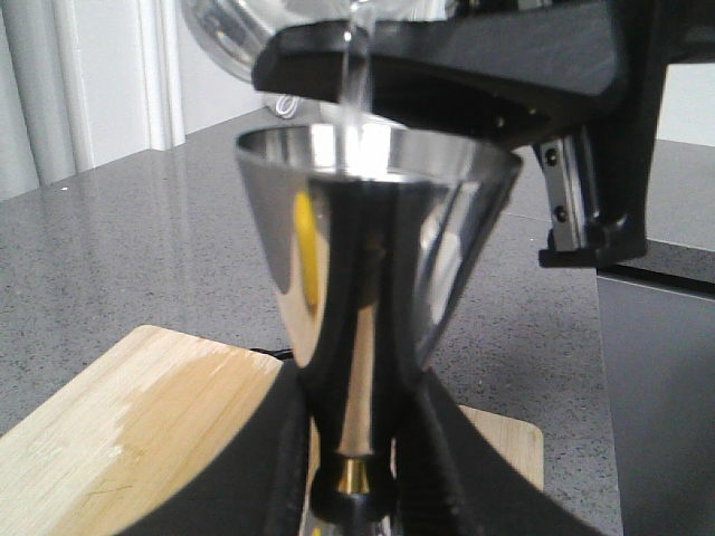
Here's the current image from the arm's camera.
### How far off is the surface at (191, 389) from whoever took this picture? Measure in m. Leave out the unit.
0.34

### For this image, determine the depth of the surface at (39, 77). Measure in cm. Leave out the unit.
63

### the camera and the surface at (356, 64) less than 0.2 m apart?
yes

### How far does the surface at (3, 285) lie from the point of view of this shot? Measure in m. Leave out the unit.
0.46

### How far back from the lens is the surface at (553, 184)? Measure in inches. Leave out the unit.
6

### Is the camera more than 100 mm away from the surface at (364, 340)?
no

